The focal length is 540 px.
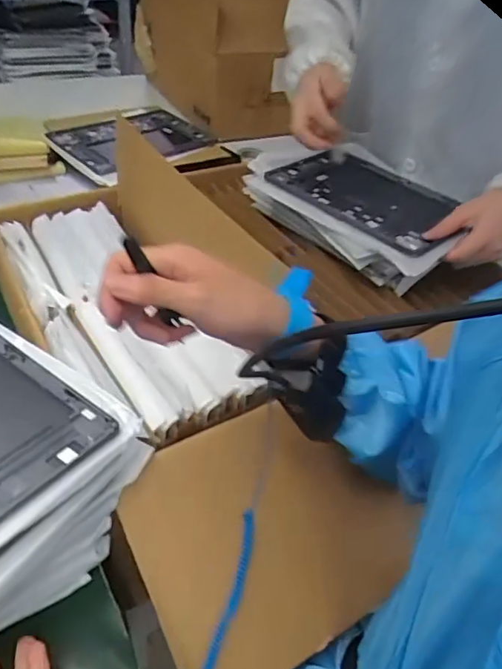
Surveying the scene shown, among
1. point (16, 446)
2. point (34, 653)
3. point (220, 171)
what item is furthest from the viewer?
point (220, 171)

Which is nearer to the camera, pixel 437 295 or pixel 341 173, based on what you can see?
pixel 437 295

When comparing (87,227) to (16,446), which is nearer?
(16,446)

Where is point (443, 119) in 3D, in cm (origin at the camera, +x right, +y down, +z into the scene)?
(27.0, -30.1, 75.4)

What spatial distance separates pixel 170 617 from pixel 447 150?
709 mm

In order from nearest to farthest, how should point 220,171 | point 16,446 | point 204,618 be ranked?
point 16,446 < point 204,618 < point 220,171

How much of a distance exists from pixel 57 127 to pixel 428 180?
640 millimetres

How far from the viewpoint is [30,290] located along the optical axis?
61.5 centimetres

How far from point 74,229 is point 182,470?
41.9 cm

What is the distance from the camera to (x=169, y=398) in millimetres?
525

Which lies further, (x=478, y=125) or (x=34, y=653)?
(x=478, y=125)

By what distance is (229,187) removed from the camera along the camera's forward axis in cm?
84.2

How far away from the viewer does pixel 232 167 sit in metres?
0.898

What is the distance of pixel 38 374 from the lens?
17.81 inches

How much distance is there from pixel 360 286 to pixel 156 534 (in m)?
0.397

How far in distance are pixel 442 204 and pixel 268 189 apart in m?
0.235

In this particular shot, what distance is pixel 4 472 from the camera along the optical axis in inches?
14.87

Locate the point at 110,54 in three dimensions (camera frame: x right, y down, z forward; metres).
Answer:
(-0.501, -1.001, 1.936)

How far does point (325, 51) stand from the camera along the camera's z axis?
693 mm

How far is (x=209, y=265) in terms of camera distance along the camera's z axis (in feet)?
1.200

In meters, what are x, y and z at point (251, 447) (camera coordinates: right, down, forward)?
(0.001, 0.102, 0.483)

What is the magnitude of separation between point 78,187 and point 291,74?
0.413 m

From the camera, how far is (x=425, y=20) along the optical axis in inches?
30.41
